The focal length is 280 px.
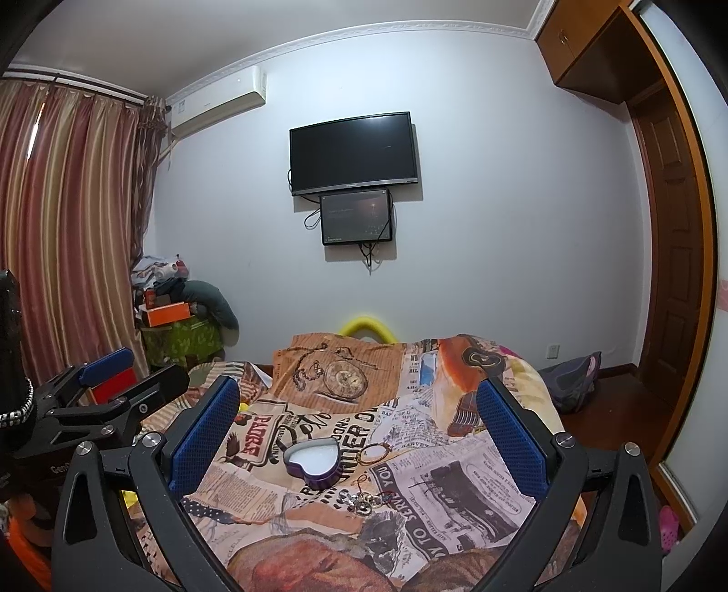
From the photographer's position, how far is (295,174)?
1.52 m

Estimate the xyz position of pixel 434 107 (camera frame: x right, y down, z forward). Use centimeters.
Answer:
(47.7, -115.6, 133.9)

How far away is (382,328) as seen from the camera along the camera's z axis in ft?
5.38

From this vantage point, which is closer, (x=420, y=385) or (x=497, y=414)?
(x=497, y=414)

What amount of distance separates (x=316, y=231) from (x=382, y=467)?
4.761 feet

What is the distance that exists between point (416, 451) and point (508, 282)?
53.56 inches

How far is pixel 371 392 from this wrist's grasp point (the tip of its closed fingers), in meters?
0.69

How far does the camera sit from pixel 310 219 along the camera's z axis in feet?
5.34

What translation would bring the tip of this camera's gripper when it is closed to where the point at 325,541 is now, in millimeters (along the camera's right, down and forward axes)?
(-34, 231, 98)

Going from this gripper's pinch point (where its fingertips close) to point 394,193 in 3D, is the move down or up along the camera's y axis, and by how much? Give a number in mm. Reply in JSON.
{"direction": "up", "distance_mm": 643}

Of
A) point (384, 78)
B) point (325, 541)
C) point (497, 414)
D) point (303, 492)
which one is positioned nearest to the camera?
point (497, 414)

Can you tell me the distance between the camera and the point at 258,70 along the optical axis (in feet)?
4.52

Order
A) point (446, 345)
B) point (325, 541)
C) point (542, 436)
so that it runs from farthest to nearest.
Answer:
point (446, 345) → point (325, 541) → point (542, 436)

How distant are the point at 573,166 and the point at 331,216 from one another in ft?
5.17

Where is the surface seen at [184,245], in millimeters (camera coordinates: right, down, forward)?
(-1319, -431, 1856)

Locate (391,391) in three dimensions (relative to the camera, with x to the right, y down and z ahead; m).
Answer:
(0.108, 0.262, 0.785)

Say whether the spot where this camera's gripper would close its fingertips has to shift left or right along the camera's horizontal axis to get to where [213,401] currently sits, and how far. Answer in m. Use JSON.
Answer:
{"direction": "left", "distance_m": 0.056}

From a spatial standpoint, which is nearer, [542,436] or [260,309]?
[542,436]

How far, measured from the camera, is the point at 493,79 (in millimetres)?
1202

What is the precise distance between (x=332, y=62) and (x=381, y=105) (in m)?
0.53

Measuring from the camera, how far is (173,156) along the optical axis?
1.75 m

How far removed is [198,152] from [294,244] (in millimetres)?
1156

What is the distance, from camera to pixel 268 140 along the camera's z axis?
1581mm

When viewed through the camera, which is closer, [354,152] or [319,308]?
[354,152]

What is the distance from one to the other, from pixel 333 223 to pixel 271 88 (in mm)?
1159

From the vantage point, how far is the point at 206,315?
66.88 inches

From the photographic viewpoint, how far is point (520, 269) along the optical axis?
4.681ft
